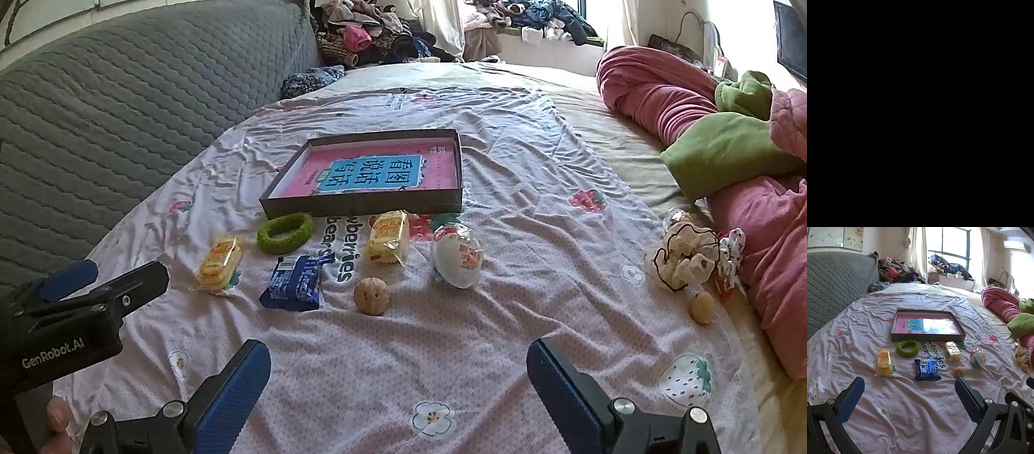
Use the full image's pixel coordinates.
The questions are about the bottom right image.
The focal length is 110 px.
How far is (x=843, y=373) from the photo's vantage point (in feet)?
0.82

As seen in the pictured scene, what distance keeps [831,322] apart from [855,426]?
578 millimetres

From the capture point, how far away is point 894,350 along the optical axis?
358mm

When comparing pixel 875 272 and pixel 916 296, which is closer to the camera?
pixel 916 296

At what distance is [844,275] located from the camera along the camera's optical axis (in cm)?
64.6

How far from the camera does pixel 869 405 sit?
193 mm

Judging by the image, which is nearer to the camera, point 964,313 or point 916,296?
point 964,313

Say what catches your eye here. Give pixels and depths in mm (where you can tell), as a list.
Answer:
- grey quilted headboard (816, 296)
- white rabbit toy (816, 389)
- white wrapped egg (977, 358): 292 mm
- blue packet (927, 369): 277 mm
- shallow dark box (926, 337): 408 mm
- walnut (959, 371): 270 mm

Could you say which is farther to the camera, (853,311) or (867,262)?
(867,262)

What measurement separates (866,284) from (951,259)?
299.1 cm

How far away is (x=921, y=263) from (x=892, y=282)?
106.8cm

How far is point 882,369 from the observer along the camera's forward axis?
0.874 ft

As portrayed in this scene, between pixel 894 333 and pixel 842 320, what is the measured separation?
368 millimetres

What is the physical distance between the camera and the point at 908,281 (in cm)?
176.2

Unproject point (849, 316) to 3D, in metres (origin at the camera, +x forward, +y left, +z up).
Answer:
(0.537, 0.423, 0.153)

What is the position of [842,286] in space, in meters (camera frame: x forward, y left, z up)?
(0.653, 0.637, 0.477)

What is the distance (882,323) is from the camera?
495 millimetres

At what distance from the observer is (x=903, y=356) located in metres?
0.34
